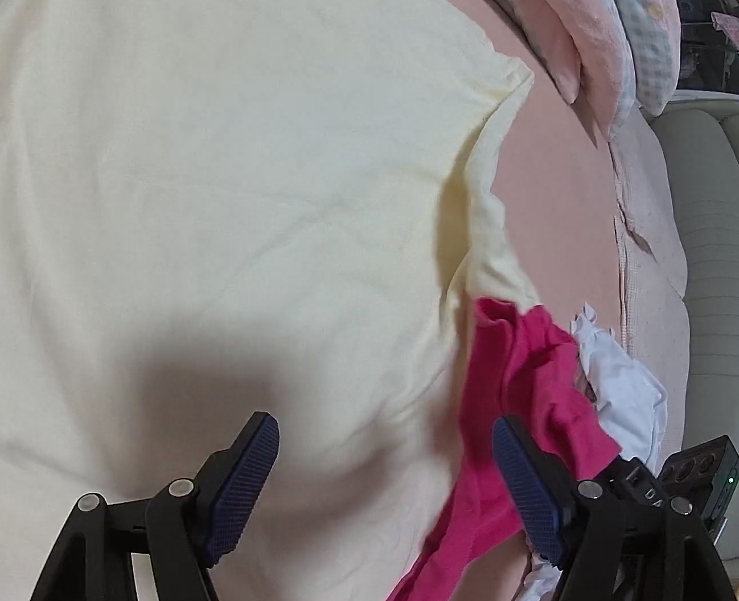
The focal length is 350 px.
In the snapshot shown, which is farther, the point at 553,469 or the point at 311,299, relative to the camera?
the point at 311,299

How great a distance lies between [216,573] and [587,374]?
37.0 cm

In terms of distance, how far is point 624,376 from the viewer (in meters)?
0.297

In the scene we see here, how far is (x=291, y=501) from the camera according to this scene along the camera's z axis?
0.154m

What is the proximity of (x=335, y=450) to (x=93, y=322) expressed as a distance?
13.5 cm

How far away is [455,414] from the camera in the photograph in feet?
0.742

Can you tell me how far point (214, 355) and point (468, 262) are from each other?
16.6cm

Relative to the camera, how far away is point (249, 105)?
0.536ft

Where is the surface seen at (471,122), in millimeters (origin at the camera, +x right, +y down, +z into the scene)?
(84, -153, 262)

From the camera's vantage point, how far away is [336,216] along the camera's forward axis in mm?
187

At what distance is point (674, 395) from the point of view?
515 millimetres

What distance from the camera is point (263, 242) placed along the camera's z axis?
6.43 inches

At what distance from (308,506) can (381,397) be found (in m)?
0.073

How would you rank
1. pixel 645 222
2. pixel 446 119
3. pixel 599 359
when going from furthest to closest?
pixel 645 222
pixel 599 359
pixel 446 119

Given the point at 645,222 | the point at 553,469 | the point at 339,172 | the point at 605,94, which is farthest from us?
the point at 645,222

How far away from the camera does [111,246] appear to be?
0.122 meters

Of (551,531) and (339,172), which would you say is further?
(339,172)

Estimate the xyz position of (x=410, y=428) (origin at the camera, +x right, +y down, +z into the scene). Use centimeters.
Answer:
(2.5, 7.8, 20.3)

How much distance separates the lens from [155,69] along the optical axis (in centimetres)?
13.3

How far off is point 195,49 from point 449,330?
240 millimetres

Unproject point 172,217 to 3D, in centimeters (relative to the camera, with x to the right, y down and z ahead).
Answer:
(-9.0, -3.9, 13.9)

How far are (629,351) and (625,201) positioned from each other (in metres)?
0.301
